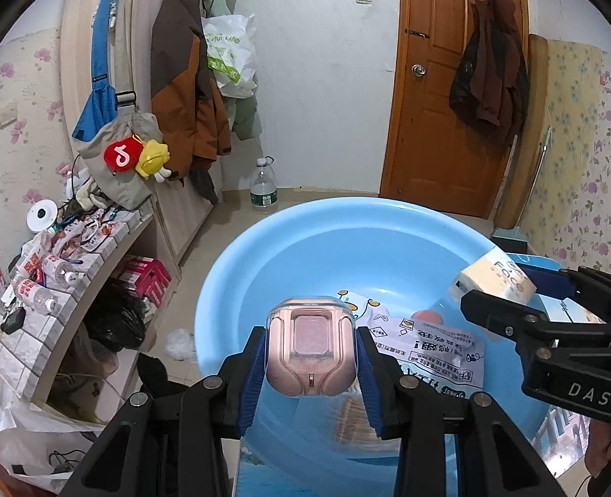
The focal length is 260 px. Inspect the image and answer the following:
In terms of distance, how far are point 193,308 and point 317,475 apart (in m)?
0.984

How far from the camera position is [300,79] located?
3.763 ft

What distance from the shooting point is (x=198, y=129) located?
76.7 cm

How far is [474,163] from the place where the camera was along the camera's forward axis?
4.346 ft

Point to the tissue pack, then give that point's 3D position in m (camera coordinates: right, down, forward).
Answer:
(494, 277), at (0.115, 0.015, 0.124)

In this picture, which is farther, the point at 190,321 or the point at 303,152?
the point at 303,152

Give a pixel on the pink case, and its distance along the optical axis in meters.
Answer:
(312,352), 0.096 meters

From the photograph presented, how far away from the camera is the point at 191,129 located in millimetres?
744

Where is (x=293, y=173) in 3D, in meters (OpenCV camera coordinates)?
(-0.074, -0.458, 1.507)

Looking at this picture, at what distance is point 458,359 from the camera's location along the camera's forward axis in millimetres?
161

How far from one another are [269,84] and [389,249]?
1307mm

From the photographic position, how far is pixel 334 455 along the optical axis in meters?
0.089

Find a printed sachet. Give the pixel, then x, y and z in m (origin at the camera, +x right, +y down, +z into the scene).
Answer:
(436,356), at (0.101, 0.081, 0.165)

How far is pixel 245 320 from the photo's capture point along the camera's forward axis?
6.69 inches

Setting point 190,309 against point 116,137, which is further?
point 190,309

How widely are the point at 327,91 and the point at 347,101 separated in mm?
116

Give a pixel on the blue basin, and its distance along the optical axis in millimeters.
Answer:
(270,252), 213 millimeters

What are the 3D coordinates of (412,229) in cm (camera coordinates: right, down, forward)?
(10.8, -2.1, 24.4)

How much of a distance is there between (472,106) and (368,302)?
1425 mm

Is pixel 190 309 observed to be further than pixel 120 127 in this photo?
Yes

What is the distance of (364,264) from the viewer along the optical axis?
0.258 metres
